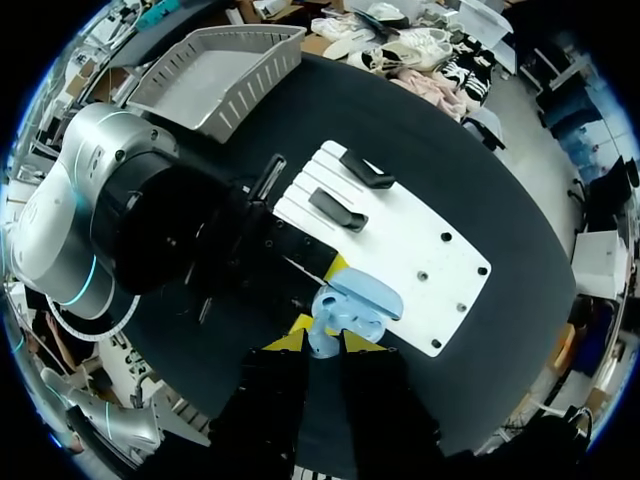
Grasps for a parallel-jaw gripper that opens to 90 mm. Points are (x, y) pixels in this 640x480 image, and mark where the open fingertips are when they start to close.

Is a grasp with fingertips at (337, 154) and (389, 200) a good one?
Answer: Yes

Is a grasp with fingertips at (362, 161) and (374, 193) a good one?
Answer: No

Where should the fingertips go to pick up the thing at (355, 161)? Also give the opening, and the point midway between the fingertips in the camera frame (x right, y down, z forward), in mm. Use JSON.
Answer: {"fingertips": [[354, 188], [374, 163]], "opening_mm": 43, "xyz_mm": [49, -92, 242]}

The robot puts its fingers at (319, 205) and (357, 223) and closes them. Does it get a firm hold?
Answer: No

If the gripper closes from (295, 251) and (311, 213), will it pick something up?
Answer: No

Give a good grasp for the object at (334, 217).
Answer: [[326, 227], [347, 199]]

